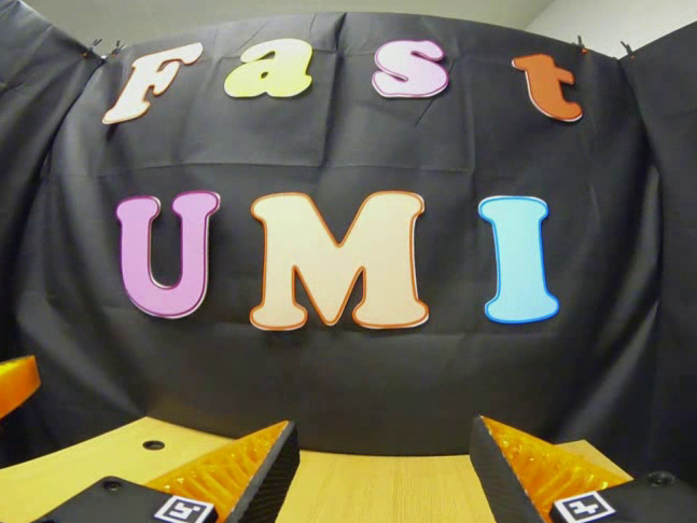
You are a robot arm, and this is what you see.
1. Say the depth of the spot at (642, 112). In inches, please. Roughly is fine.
approx. 28 in
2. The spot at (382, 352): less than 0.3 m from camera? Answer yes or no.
no
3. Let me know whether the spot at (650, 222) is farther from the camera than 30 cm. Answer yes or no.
yes
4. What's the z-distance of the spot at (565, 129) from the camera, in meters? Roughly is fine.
approx. 0.72 m
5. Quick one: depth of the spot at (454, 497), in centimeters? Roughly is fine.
approx. 44 cm
